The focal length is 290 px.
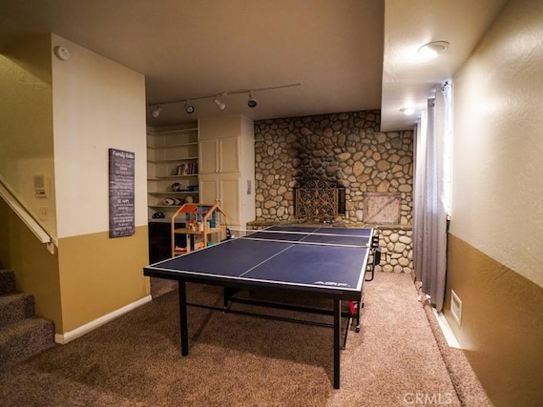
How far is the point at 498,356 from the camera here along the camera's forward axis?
152cm

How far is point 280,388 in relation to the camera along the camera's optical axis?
1.82 metres

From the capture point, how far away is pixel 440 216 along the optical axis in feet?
8.41

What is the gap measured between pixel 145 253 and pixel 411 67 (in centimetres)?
314

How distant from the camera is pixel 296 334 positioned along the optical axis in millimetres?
2505

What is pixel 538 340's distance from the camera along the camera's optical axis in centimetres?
115

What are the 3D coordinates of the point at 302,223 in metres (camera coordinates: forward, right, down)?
(4.84, 0.53, 0.34)

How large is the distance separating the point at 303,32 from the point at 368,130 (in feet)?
8.59

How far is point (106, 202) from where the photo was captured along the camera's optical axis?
281cm

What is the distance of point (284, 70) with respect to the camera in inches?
120

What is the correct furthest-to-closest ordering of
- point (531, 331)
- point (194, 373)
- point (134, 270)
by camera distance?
1. point (134, 270)
2. point (194, 373)
3. point (531, 331)

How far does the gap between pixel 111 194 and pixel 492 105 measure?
310cm

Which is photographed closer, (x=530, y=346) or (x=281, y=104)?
(x=530, y=346)

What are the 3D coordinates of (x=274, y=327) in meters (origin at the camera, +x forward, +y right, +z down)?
(2.63, 0.03, 1.12)

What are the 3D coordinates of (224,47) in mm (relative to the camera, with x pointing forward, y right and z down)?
(2575, -412, -1387)

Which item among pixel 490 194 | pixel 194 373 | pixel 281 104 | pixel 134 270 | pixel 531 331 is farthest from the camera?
pixel 281 104

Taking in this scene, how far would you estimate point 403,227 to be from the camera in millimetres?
4306

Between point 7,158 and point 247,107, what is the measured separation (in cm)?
287

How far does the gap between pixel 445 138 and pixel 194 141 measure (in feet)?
13.9

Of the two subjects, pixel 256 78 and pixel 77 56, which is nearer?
pixel 77 56

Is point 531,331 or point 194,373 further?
point 194,373

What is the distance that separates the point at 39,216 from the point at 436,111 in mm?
3570

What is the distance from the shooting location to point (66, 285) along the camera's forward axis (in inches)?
96.8
